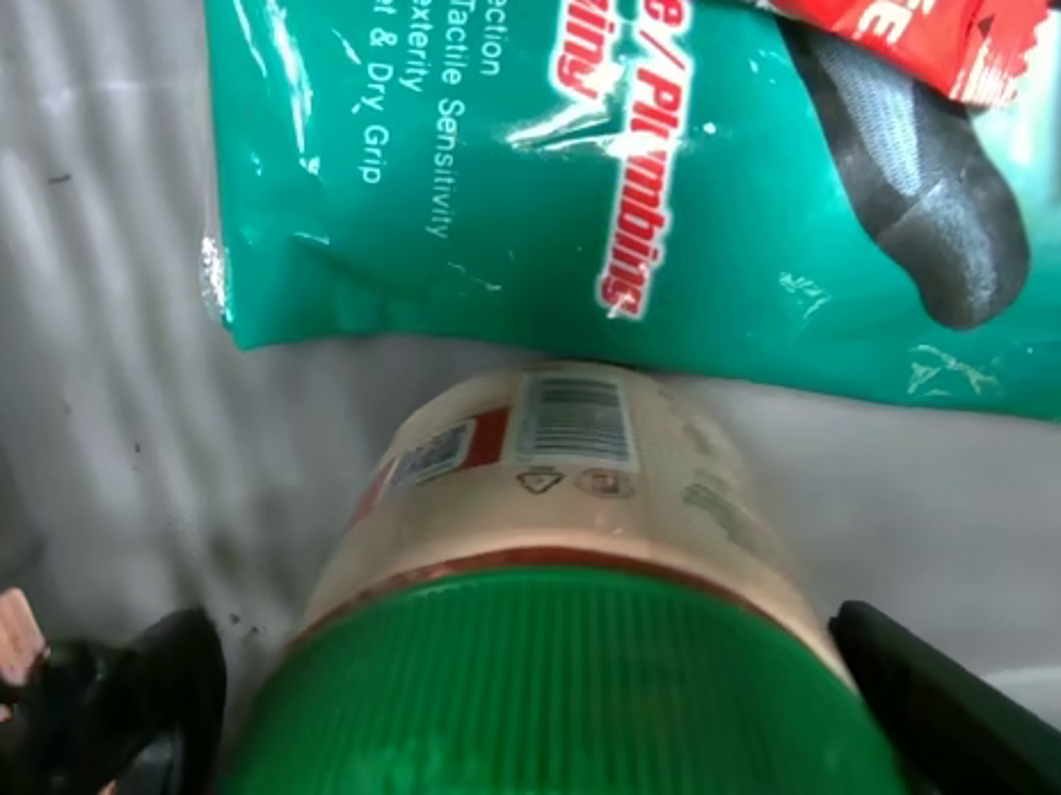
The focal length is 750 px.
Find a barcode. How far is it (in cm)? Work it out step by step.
Position in the image: (575, 426)
Opposite edges: (525, 418), (628, 421)
Apparent span = √((628 - 525)² + (421 - 418)²) = 103 px
Physical span ≈ 1.3 cm
Distance = focal length · physical span / apparent span = 750 · 1.3 / 103 = 9.5 cm
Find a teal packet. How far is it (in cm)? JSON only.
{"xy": [568, 165], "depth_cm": 9.5}
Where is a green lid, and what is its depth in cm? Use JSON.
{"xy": [529, 679], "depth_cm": 5.5}
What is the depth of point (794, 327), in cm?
10.4
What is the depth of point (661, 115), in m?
0.092
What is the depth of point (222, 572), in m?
0.139
